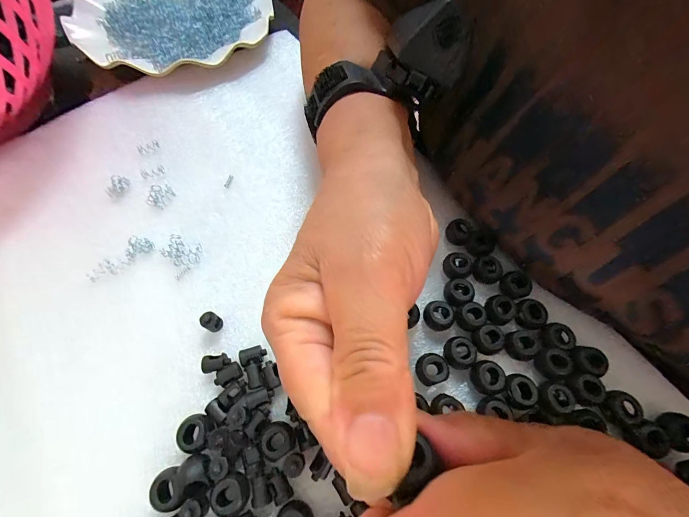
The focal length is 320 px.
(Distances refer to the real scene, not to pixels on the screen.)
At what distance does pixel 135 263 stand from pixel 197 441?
12.1cm

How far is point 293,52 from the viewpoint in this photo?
0.315m

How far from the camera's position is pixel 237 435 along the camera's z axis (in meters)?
0.162

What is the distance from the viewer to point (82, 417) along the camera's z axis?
184 millimetres

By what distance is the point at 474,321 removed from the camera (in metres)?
0.185

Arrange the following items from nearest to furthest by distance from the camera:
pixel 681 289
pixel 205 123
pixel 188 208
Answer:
pixel 681 289, pixel 188 208, pixel 205 123

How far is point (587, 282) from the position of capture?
17.2 centimetres

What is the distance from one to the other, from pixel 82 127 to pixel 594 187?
370 mm

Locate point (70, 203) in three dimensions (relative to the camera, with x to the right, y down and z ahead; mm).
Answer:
(-203, -41, 238)

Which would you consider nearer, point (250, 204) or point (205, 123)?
point (250, 204)

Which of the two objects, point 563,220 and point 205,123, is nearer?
point 563,220

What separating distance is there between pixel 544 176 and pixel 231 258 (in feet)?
0.647

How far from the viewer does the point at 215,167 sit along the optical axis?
25.0 cm

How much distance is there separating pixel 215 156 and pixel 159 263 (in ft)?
0.317

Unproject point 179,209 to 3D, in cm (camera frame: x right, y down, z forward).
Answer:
(-11.8, -3.5, 23.0)

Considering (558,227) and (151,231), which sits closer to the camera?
(558,227)

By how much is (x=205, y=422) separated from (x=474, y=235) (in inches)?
7.53

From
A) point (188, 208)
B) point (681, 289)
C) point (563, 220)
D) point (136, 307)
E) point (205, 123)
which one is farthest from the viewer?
point (205, 123)

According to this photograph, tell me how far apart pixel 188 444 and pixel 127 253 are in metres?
0.128

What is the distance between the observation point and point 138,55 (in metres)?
0.291

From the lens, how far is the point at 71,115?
27.5cm

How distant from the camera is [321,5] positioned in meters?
0.212

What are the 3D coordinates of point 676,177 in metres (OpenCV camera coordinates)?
(0.152, -0.037, 0.146)
